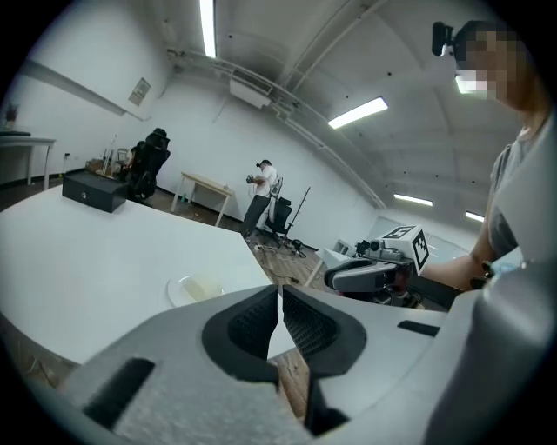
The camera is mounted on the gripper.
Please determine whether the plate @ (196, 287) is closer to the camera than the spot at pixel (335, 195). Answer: yes
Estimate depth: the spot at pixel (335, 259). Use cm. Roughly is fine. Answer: 133 centimeters
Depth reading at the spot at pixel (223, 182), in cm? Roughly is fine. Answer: 310 centimeters
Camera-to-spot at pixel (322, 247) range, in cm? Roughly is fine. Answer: 441 centimeters
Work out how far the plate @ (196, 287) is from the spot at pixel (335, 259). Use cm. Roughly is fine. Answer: 136 centimeters
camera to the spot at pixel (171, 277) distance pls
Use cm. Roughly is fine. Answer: 24 centimeters
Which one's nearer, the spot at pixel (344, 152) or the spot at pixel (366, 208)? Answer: the spot at pixel (344, 152)
